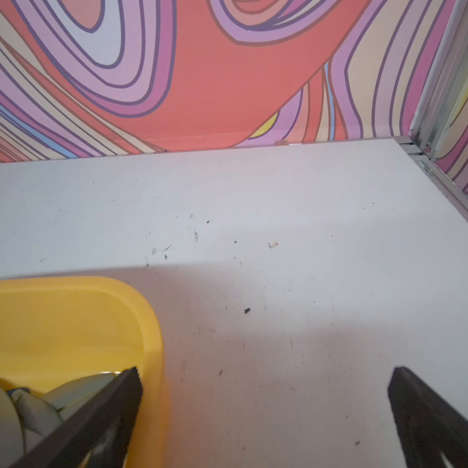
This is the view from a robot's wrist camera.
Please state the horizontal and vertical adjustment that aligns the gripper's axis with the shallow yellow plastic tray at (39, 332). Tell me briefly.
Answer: You'd move 13.6 cm to the left and 2.9 cm down.
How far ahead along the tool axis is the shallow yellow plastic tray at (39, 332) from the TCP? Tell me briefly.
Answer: 5.0 cm or so.
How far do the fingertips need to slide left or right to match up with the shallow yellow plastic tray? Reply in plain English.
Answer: For the shallow yellow plastic tray: 13.6 cm to the left.
